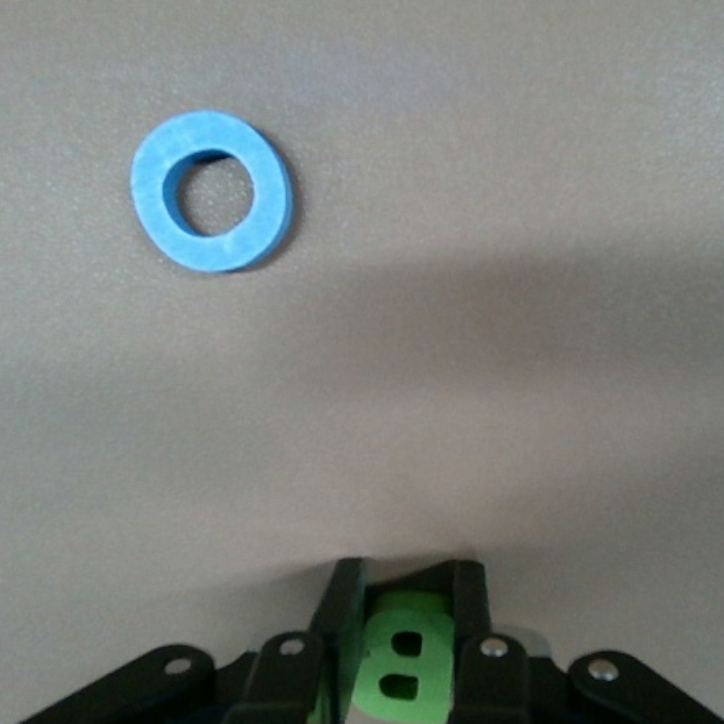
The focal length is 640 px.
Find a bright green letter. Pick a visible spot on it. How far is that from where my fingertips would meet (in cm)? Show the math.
Where the fingertips would meet: pixel (408, 618), depth ≈ 16.4 cm
Bright green letter: pixel (401, 665), depth ≈ 15.1 cm
Forward = object depth - fingertip depth = 15.1 - 16.4 = -1.3 cm
Right of the fingertips ≈ -0.1 cm
Down from the fingertips ≈ 0.6 cm
Distance = √(forward² + right² + down²) = √((-1.3)² + (-0.1)² + 0.6²) = 1.4 cm
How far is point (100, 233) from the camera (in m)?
0.140
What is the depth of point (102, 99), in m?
0.135
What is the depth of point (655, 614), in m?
0.161
